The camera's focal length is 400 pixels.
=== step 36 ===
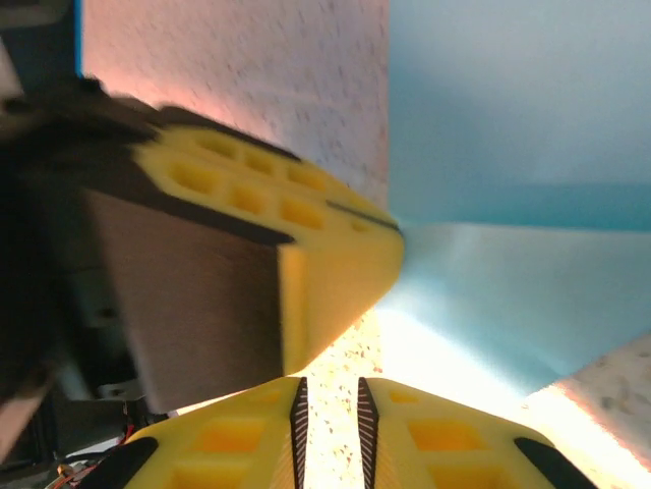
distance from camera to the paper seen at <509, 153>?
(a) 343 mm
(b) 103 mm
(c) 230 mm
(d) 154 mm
b
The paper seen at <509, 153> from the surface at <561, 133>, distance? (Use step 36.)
13 mm
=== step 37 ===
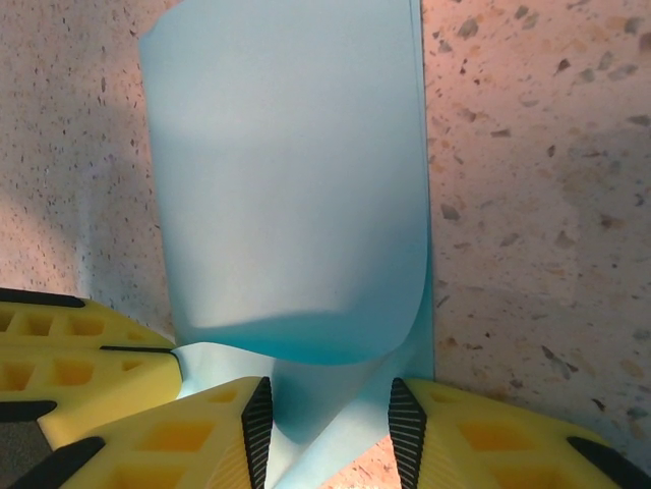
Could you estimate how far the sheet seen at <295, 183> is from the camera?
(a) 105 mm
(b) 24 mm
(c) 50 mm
a
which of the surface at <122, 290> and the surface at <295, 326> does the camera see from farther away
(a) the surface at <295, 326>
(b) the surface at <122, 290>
b
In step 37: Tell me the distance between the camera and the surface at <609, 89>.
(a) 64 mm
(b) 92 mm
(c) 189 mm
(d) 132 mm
a
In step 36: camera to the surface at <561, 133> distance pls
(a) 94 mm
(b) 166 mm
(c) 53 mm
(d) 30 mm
a
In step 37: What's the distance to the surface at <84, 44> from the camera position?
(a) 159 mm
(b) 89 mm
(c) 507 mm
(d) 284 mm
a
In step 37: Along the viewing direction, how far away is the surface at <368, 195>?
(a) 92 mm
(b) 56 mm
a
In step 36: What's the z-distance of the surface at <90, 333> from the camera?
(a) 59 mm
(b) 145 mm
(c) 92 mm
c
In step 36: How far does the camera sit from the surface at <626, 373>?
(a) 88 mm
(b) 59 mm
a
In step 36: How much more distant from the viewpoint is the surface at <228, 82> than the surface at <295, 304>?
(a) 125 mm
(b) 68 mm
a
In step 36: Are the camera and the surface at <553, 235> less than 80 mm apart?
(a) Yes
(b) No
b
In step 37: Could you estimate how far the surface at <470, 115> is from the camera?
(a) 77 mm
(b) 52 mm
a
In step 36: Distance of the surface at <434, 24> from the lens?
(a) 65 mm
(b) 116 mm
b
